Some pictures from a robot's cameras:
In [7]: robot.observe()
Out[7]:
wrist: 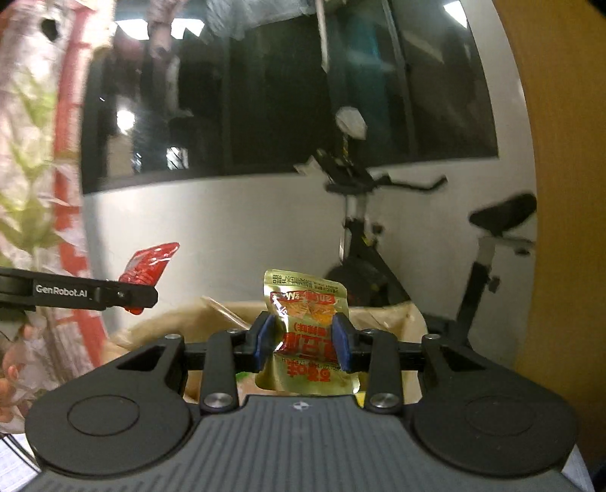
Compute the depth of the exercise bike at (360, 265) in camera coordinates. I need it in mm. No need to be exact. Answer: 1167 mm
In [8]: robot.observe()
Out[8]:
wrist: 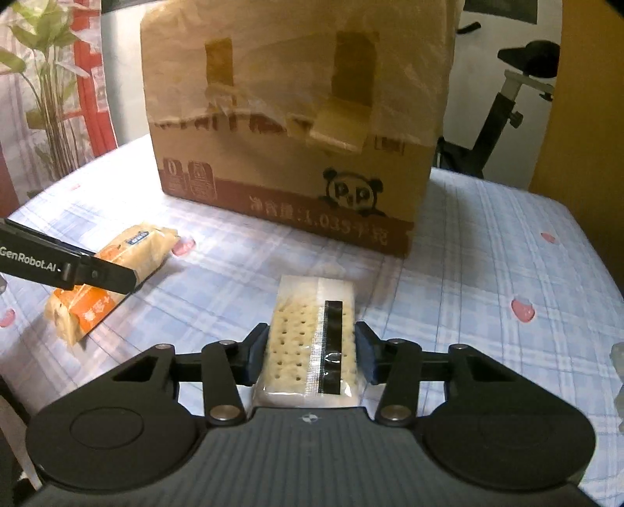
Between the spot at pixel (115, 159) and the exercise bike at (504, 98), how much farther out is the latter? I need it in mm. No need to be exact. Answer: 174 mm
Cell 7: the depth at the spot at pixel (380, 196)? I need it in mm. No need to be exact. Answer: 1325 mm
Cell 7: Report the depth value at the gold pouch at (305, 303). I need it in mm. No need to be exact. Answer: 137 mm
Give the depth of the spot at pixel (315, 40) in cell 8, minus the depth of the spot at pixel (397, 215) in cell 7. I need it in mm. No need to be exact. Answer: -1119 mm
